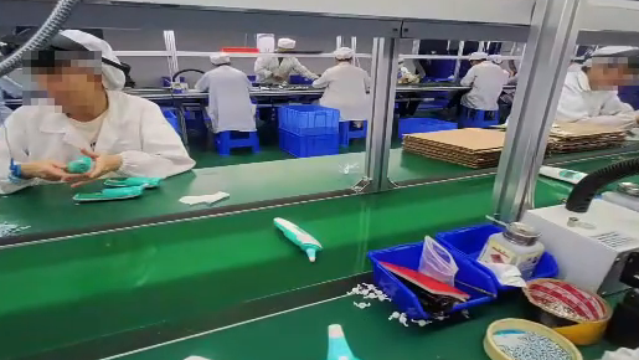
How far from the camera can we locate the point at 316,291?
0.502m

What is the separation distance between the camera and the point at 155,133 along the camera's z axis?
1.035 m

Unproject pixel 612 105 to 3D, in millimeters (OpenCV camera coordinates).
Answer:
(1409, -483, 1905)

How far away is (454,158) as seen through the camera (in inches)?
46.14

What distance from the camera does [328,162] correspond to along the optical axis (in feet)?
3.721

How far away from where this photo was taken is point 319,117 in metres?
3.364

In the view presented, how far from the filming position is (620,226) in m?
0.544

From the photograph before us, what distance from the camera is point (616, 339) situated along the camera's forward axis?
432 millimetres

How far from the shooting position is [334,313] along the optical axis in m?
0.472

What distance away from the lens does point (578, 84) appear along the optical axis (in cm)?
170.9

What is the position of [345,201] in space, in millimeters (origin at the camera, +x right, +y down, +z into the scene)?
(55, 60, 848)
